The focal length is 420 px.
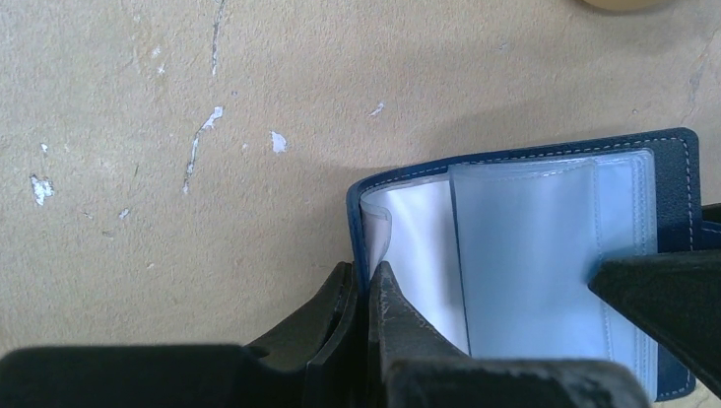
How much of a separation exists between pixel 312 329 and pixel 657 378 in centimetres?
13.5

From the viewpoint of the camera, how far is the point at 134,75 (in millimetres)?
133

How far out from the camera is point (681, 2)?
0.569 feet

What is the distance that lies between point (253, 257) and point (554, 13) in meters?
0.15

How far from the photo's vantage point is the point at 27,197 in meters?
0.13

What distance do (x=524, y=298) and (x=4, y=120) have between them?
0.552 feet

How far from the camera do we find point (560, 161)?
131mm

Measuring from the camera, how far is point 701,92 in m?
0.18

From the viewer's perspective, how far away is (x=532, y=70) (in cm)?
16.2

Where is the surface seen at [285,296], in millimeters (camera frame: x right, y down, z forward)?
(-27, 33, 154)

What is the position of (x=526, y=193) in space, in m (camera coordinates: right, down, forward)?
(0.054, -0.003, 0.134)

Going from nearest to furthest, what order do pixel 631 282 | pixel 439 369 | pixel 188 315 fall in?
pixel 439 369
pixel 631 282
pixel 188 315

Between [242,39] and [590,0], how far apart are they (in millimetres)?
129

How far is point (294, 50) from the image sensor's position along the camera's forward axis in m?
0.14

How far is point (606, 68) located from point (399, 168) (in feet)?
0.33

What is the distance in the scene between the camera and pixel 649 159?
5.07 inches

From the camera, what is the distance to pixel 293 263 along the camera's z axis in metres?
0.15

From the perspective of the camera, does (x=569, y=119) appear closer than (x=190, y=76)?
No

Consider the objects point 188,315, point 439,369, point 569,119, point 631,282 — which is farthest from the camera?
point 569,119

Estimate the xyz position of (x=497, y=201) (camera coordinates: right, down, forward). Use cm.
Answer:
(4.6, -0.1, 13.7)

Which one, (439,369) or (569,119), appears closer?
(439,369)

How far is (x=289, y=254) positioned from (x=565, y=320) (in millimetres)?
99
